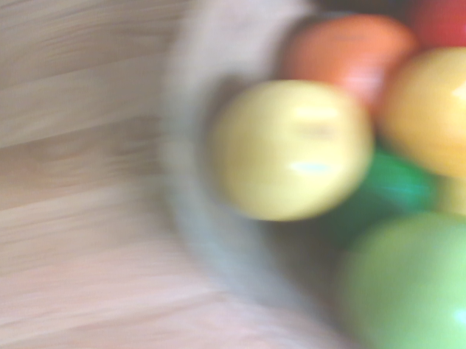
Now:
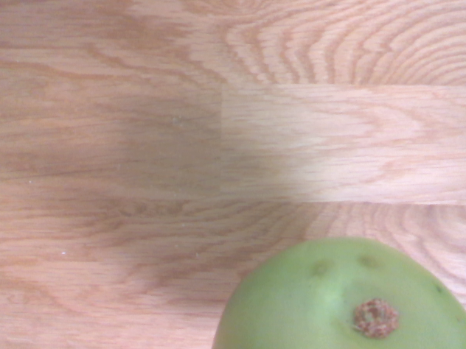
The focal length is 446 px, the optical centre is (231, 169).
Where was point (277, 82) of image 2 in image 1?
out of view
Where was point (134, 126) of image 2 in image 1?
out of view
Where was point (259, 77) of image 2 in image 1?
out of view
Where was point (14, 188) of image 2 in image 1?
out of view
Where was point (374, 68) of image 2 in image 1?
[12, 71]
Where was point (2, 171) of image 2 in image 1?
out of view
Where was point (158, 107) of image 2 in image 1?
out of view
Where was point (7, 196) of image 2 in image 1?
out of view
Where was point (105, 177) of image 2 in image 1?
out of view
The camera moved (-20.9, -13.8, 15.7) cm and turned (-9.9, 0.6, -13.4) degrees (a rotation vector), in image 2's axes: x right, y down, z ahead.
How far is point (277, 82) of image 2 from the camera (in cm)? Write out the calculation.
Same point in image 1: out of view, so can't triangulate
Depth ≈ 18.8 cm
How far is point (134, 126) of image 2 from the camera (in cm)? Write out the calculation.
Same point in image 1: out of view, so can't triangulate
Depth ≈ 19.2 cm
